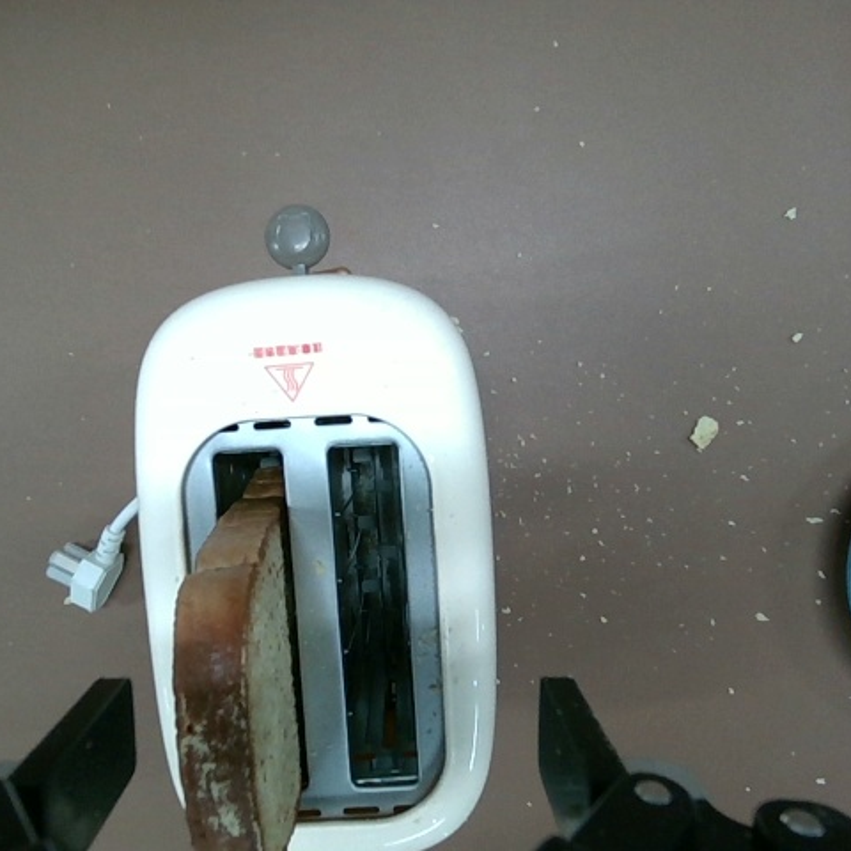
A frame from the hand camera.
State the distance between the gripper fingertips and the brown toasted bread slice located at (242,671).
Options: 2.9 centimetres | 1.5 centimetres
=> 2.9 centimetres
